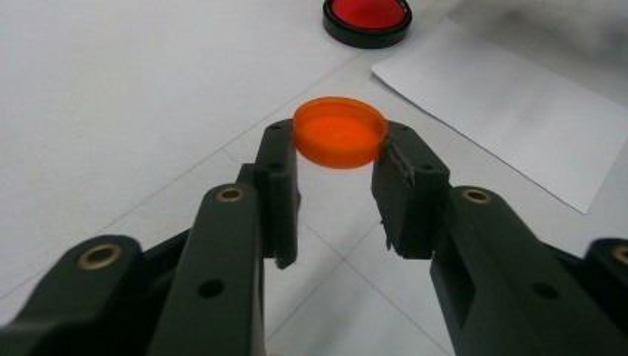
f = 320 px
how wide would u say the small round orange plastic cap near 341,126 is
Probably around 31mm.
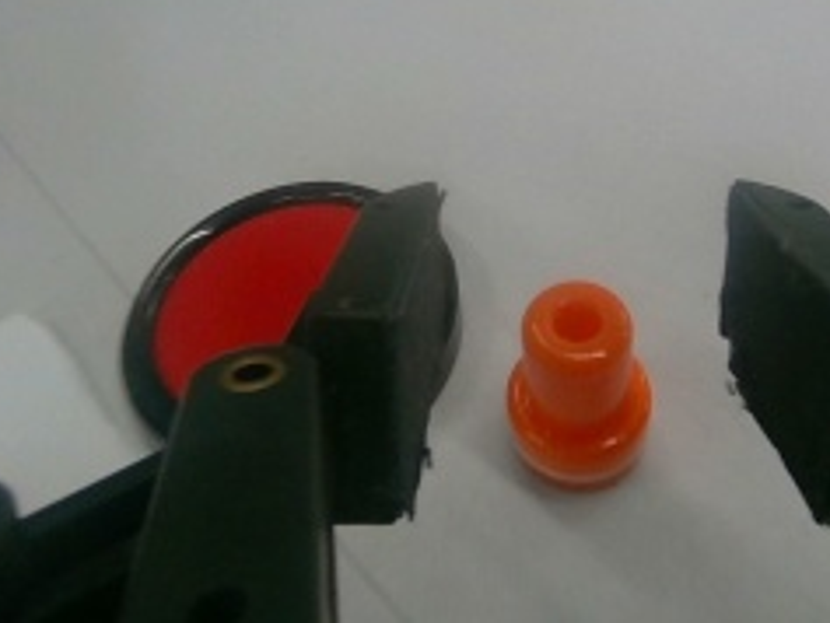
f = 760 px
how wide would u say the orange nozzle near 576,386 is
Probably around 26mm.
